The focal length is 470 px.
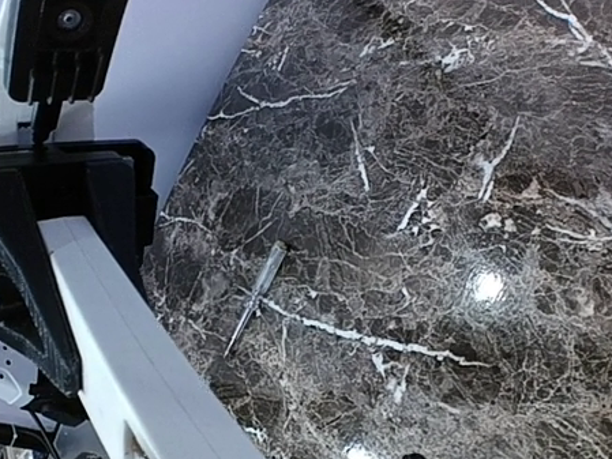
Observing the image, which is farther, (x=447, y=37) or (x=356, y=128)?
(x=356, y=128)

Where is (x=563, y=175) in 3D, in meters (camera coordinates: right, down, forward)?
(0.174, -0.037, 0.283)

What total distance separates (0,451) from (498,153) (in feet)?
4.26

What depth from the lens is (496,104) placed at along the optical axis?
338 mm

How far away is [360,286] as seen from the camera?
0.37 meters

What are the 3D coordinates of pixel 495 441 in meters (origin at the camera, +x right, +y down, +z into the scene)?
(0.120, 0.129, 0.253)

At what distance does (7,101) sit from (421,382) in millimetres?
293

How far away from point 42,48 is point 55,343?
0.09 m

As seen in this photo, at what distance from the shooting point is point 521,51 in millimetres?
334

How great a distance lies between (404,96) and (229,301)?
0.894 ft

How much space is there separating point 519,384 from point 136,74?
634 mm

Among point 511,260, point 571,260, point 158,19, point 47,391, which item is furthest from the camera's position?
point 158,19

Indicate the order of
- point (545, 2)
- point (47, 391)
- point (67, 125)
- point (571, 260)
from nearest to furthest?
point (67, 125) → point (571, 260) → point (545, 2) → point (47, 391)

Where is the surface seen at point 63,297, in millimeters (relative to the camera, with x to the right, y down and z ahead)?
(-67, 19, 116)

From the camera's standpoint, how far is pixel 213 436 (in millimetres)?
83

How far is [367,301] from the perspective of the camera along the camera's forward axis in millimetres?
364

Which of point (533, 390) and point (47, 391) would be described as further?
point (47, 391)

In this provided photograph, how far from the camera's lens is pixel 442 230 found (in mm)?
337

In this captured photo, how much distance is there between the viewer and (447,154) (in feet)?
1.17

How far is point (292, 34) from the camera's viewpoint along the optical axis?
1.933ft

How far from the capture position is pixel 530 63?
0.33 m

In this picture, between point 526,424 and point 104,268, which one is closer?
point 104,268

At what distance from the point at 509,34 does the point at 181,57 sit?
50.0cm
